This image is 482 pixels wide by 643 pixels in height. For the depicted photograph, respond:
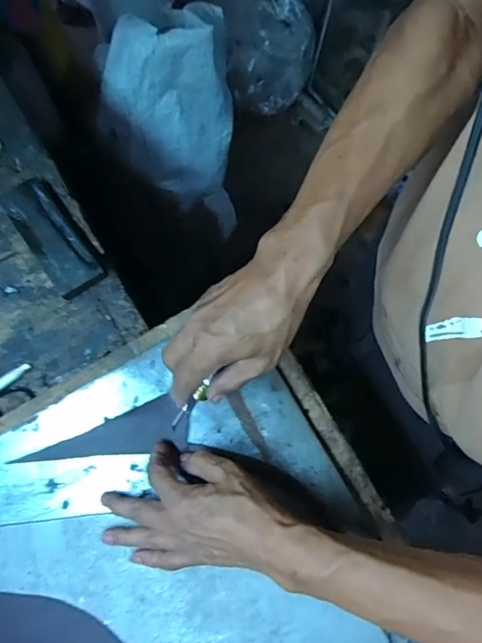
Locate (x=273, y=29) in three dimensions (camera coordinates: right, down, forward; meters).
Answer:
(0.094, -0.819, 1.352)

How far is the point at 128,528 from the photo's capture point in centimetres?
40.1

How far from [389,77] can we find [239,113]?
3.977 ft

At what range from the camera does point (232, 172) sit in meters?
1.582

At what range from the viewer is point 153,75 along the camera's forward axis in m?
0.918

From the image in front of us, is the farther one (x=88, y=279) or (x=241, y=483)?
(x=88, y=279)

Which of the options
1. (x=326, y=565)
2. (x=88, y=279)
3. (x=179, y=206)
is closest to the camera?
(x=326, y=565)

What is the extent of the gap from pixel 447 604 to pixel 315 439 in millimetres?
173

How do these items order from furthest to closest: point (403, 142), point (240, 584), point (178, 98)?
point (178, 98) > point (240, 584) > point (403, 142)

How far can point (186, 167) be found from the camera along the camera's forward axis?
1096 millimetres

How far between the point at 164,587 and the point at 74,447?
0.489 ft

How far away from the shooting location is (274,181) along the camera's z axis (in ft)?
5.274

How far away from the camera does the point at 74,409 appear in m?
0.443

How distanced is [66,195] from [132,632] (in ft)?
1.506

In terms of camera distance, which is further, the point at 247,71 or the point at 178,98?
the point at 247,71

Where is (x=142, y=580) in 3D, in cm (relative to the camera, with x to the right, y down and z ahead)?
(-8.6, 22.6, 39.8)

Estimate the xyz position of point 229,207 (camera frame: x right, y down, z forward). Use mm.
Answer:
(-30, -293, 1220)

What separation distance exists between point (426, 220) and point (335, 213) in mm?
81

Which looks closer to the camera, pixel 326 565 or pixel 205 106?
pixel 326 565

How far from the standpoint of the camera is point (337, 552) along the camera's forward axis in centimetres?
30.1

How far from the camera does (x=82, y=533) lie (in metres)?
0.412

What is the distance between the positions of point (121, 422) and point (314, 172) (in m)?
0.278

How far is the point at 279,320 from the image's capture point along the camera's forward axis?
0.333 meters
